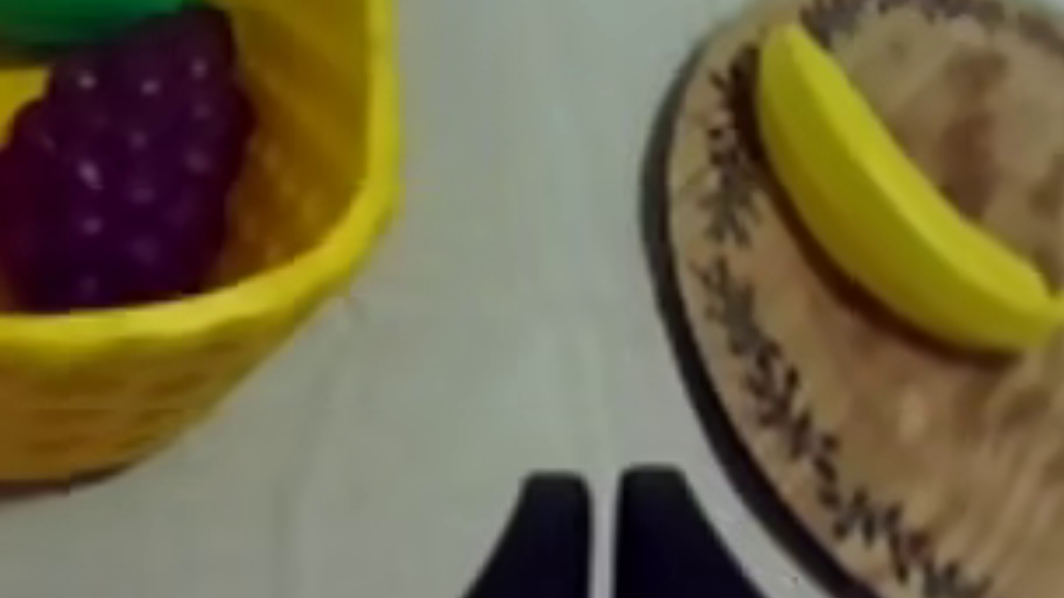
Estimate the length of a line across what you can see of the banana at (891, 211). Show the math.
Actual size ≈ 4.1 cm
Edge pixels: (837, 267), (925, 177)
Size in the image = √((925 − 837)² + (267 − 177)²) = 126 px
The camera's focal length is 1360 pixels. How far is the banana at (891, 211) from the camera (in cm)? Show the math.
Distance = focal length × actual size / size in the image = 1360 × 4.1 / 126 = 44.3 cm
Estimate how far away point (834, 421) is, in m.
0.399
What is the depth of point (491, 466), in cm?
37.2
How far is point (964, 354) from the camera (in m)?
0.427
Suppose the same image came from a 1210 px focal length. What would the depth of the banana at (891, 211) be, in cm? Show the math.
Distance = focal length × actual size / size in the image = 1210 × 4.1 / 126 = 39.4 cm
